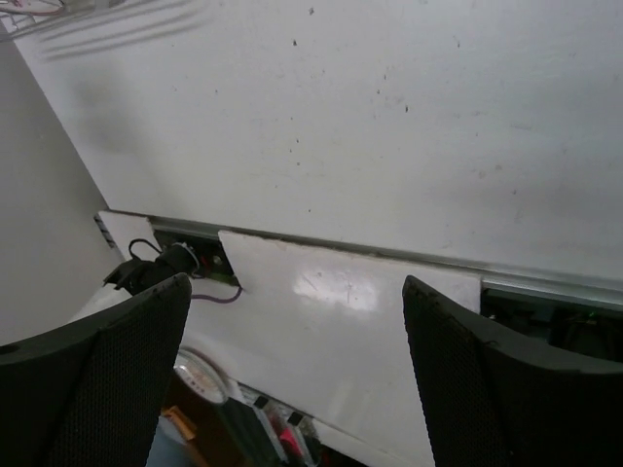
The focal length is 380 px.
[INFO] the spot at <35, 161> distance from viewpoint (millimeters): 768
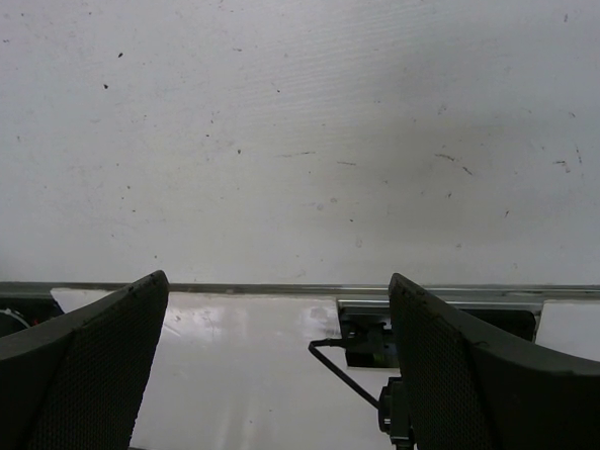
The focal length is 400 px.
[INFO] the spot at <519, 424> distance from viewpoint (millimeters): 62
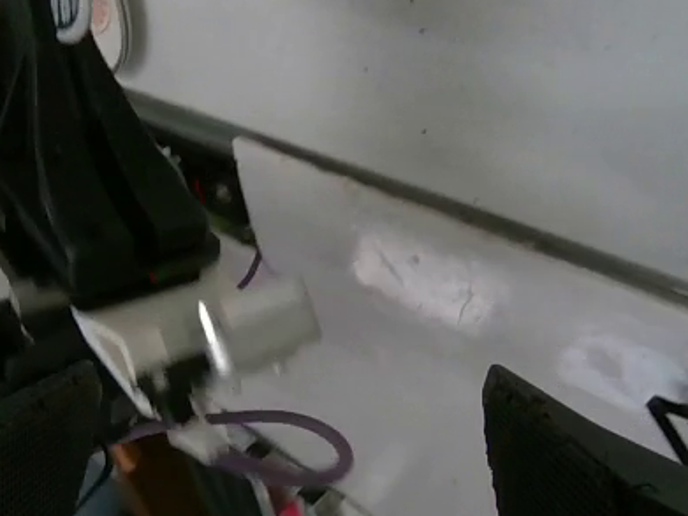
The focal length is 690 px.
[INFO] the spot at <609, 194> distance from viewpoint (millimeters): 377
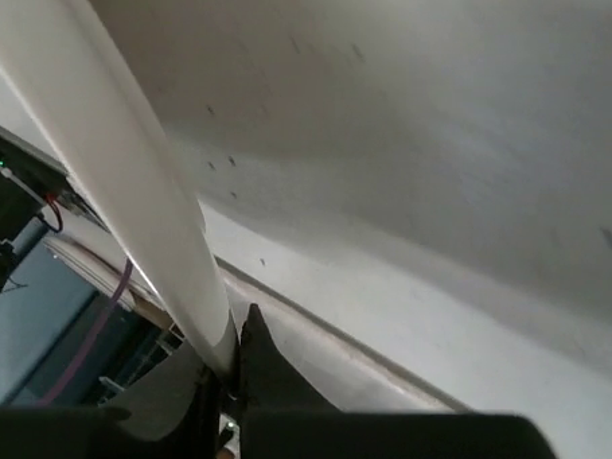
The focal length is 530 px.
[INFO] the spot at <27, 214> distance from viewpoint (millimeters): 450
